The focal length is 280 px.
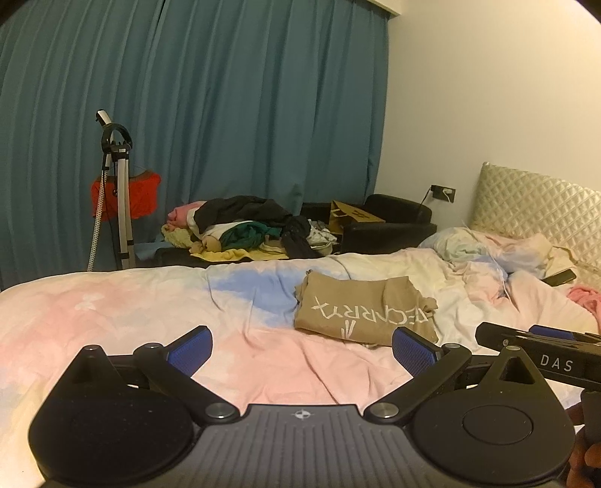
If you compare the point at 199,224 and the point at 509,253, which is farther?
the point at 199,224

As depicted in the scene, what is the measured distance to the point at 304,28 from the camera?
56.63 inches

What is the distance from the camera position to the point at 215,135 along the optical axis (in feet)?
5.010

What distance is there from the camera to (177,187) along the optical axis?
5.129ft

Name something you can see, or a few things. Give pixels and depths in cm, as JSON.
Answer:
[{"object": "pastel bedspread", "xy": [150, 312], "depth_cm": 53.7}, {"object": "garment steamer stand", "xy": [117, 188], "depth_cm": 99.6}, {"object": "tan folded garment", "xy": [363, 310], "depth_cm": 59.0}]

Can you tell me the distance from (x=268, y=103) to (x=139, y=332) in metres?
1.622

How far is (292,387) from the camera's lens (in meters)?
0.402

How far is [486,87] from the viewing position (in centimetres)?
119.4

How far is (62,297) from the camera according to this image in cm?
50.1

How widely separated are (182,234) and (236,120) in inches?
30.70

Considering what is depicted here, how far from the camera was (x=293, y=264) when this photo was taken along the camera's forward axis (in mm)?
829

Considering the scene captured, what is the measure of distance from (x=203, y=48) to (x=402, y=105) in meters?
1.456

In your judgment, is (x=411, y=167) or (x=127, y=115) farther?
(x=411, y=167)

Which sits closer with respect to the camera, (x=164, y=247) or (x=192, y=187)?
(x=164, y=247)

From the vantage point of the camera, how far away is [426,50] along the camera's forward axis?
1469 millimetres

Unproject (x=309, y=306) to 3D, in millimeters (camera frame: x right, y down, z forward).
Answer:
(15, 89, 585)

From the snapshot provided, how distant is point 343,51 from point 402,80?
502 mm

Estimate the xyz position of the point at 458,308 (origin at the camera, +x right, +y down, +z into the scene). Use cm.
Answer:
(41.2, 11.6, 64.9)
